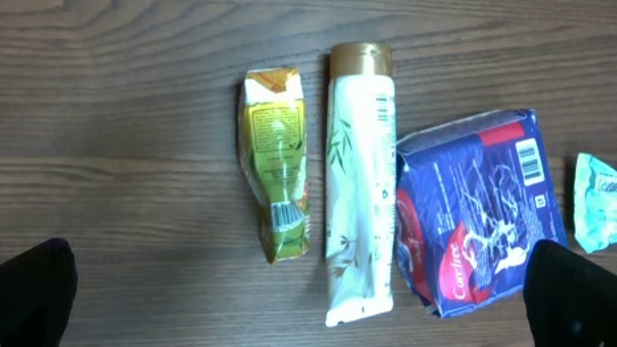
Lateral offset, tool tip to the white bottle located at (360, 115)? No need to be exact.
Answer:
right: 0.05 meters
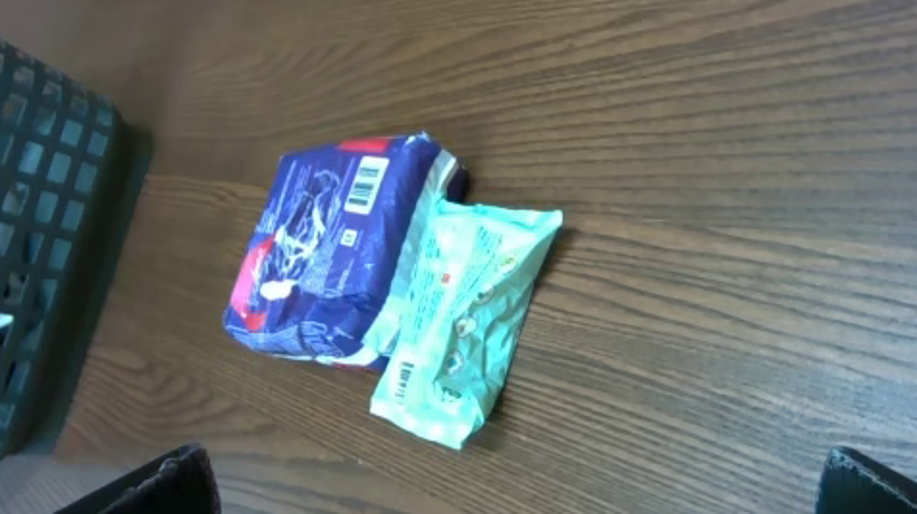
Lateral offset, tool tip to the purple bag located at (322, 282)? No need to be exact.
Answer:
left: 0.10 meters
